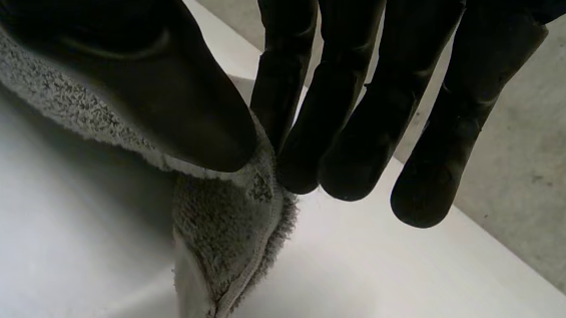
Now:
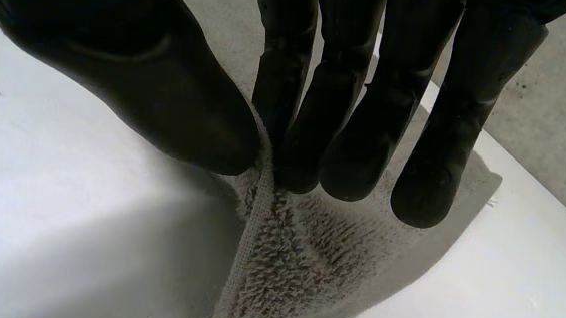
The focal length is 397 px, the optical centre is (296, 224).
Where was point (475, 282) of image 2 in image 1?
[361, 286]
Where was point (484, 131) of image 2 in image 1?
hidden
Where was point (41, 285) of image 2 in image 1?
out of view
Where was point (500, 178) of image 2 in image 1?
hidden
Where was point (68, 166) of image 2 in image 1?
out of view
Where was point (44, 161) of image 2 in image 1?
out of view
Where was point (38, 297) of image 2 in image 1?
out of view
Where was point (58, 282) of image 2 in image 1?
out of view
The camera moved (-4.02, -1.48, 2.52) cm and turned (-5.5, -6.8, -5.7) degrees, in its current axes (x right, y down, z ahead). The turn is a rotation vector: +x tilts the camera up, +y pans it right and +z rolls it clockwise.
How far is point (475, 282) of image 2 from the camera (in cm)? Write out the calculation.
Same point in image 1: (361, 286)
Lens distortion: small
Corrected for the turn = (361, 286) rotated by (5.5, 6.8, 5.7) degrees = (405, 257)
Parallax in x = 405 - 475 = -70 px
Pixels from centre = 405 - 296 = 109 px
Depth = (focal length * move right - pixels from centre * move ahead) / parallax = (397 * (-4.02) - 109 * 2.52) / (-70) = (-1595.94 - 274.68) / (-70) = -1870.62 / (-70) = 26.7 cm
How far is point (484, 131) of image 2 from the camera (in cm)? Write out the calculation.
Same point in image 1: hidden, so can't triangulate
Depth: about 60.2 cm
